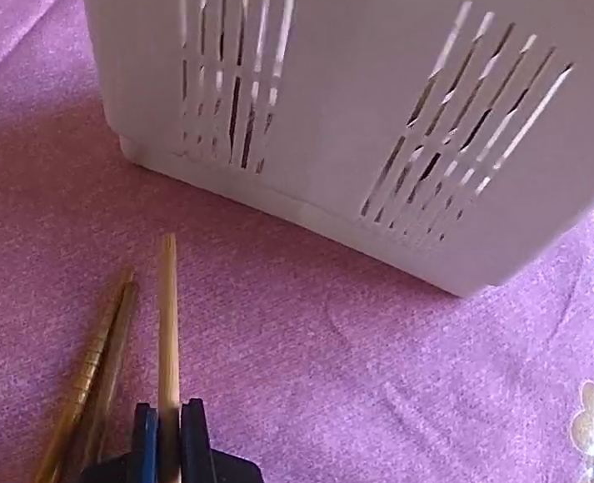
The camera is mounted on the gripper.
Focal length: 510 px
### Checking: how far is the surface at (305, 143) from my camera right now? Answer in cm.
12.8 cm

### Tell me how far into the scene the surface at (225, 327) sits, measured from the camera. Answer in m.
0.144 m

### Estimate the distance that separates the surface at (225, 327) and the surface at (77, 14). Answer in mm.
160 mm

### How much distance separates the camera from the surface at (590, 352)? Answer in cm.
16.8 cm

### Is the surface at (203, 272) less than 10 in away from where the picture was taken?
yes

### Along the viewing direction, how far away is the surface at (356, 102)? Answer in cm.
11.1 cm

